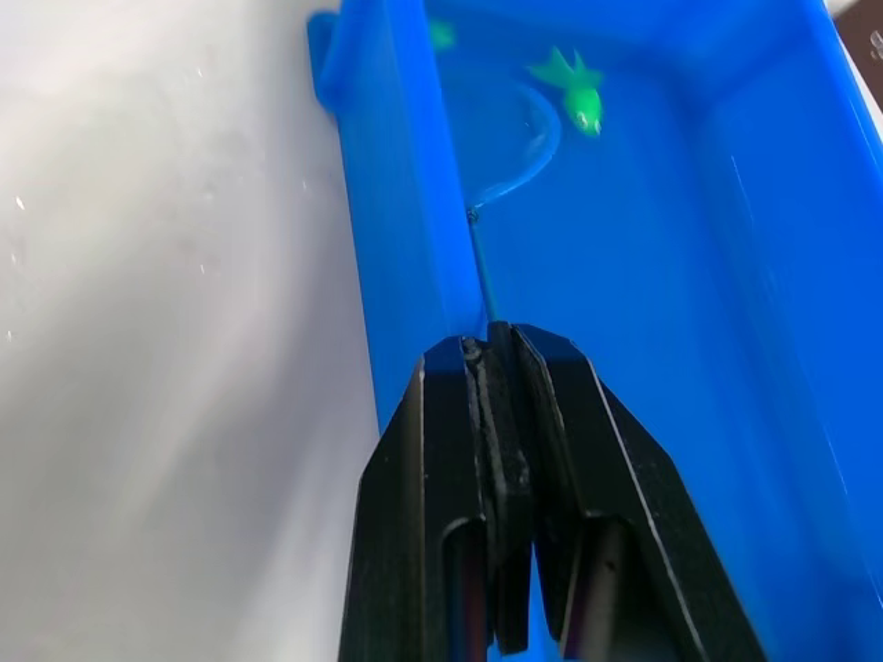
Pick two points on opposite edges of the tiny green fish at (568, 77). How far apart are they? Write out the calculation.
True size: about 3.3 cm
Edge pixels: (551, 56), (600, 115)
Size in the image = sqrt((600 - 551)^2 + (115 - 56)^2) = 77 px
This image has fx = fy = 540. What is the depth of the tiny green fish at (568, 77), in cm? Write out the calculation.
Depth = focal length * true size / size in the image = 540 * 3.3 / 77 = 23.1 cm
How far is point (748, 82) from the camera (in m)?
0.242
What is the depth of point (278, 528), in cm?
15.7
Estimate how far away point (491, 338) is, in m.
0.089
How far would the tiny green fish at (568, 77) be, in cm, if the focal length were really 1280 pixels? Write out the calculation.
Depth = focal length * true size / size in the image = 1280 * 3.3 / 77 = 54.9 cm
